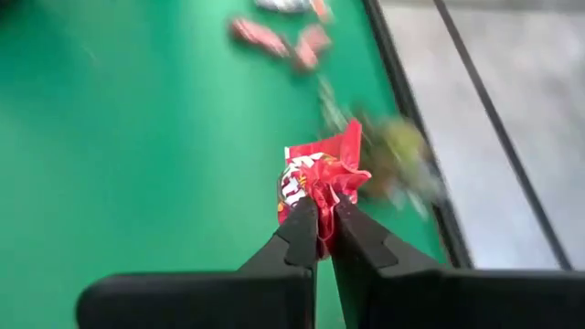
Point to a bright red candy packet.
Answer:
[320,174]

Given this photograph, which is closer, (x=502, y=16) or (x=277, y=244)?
(x=277, y=244)

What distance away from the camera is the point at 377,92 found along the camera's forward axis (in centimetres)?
46.1

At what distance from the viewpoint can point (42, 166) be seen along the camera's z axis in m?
0.328

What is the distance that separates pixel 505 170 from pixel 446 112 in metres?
0.420

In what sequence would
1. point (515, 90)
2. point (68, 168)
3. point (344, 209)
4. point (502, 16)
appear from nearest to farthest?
point (344, 209), point (68, 168), point (515, 90), point (502, 16)

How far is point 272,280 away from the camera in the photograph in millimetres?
36

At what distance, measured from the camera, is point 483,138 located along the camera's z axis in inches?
62.25

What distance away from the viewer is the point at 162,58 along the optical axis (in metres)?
0.409

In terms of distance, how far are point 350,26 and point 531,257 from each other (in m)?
1.506

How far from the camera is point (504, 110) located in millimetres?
1695

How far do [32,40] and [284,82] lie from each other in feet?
1.082

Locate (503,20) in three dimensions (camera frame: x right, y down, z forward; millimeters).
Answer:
(1440, -968, 2010)

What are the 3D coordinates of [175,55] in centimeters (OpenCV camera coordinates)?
(-16.1, -15.1, 41.6)

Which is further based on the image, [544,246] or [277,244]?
[544,246]

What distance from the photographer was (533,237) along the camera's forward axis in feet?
4.674

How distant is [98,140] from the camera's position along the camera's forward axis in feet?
1.151

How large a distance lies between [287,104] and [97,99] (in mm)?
241
